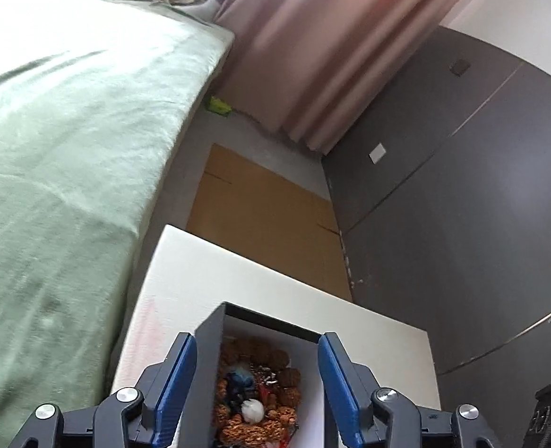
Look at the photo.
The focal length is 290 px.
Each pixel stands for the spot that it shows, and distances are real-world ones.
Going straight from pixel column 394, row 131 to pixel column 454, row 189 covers 51.6 cm.
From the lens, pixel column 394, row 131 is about 126.3 cm away.
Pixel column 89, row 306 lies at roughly 18.4 cm from the camera.
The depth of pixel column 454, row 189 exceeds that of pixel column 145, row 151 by 52.2 cm.
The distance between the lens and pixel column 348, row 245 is 125.7 cm.
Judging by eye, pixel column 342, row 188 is 146.9 cm from the camera.
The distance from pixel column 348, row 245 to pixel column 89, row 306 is 116.9 cm.
